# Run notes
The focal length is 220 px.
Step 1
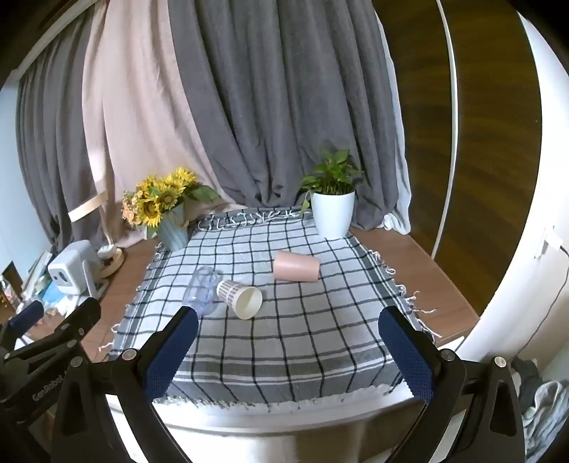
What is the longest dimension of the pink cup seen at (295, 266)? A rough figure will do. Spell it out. Four inches.
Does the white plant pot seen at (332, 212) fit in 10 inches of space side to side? Yes.
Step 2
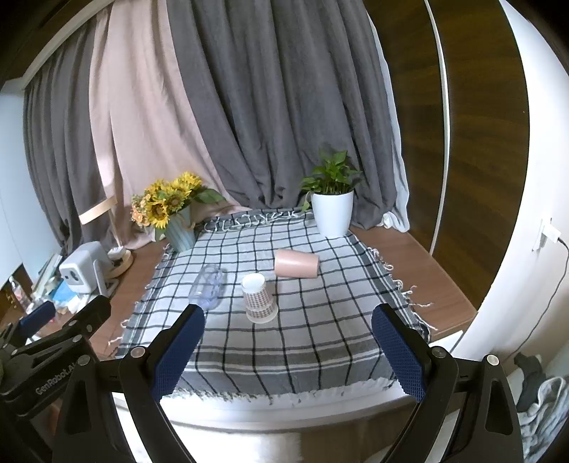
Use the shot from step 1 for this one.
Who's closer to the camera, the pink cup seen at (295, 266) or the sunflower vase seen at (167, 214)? The pink cup.
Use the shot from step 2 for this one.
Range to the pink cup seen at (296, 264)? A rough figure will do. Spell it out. Twenty-one inches.
